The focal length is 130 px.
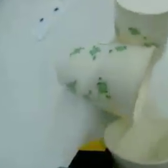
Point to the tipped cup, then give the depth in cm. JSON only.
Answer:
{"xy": [107, 76], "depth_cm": 9.2}

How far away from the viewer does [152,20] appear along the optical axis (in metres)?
0.079

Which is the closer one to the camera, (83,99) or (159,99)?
(159,99)

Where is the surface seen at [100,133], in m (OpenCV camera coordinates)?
(0.016, 0.058, 0.151)

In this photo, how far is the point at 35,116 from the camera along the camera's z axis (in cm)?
19.1

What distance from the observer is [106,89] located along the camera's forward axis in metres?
0.093

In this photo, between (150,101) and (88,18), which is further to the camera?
(88,18)

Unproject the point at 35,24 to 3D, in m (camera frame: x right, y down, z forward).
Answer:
(-0.111, -0.112, 0.240)

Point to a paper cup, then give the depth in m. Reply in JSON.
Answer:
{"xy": [147, 165], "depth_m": 0.063}

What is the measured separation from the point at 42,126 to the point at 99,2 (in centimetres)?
21.0

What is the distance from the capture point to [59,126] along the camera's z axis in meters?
0.173

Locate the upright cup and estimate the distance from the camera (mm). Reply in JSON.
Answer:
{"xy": [145, 7], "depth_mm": 77}

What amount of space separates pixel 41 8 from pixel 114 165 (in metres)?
0.296

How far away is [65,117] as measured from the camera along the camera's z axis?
0.172 metres

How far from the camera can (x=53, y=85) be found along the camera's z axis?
0.189 m

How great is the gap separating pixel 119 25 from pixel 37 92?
0.496ft

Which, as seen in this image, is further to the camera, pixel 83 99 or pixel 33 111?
pixel 33 111

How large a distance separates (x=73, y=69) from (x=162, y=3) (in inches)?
3.49

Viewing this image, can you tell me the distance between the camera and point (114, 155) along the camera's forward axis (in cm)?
8.1

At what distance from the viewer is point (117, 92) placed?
3.48 inches
